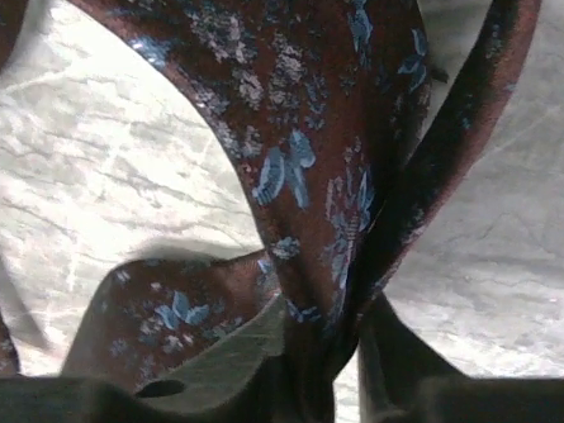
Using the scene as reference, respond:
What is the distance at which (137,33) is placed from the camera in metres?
0.072

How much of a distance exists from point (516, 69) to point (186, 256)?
129 millimetres

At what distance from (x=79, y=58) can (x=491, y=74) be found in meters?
0.107

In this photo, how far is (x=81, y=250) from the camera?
218 mm

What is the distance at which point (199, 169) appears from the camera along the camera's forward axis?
16.2cm

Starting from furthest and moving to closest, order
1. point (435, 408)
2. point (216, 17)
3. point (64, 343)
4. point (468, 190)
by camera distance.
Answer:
point (64, 343)
point (468, 190)
point (216, 17)
point (435, 408)

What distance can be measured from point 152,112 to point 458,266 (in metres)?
0.093

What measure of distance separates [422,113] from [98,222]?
0.132m

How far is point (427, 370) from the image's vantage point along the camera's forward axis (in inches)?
3.13

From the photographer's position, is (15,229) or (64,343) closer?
(15,229)

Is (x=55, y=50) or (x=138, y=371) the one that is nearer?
(x=55, y=50)

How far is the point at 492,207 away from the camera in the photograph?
5.13 inches

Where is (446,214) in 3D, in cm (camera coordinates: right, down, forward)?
(4.3, 0.1, 13.8)

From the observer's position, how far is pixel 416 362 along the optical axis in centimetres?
8.3

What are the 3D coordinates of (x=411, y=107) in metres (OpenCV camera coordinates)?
(0.025, -0.020, 0.105)

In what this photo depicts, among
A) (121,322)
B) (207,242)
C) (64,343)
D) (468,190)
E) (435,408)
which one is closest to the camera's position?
(435,408)

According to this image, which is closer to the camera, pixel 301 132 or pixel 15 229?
pixel 301 132

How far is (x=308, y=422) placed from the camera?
0.111 meters

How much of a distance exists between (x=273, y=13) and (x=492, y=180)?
0.070m

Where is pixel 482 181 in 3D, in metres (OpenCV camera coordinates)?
(0.048, -0.007, 0.127)

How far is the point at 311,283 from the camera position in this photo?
9.2 cm

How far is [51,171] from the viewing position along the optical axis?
0.191m
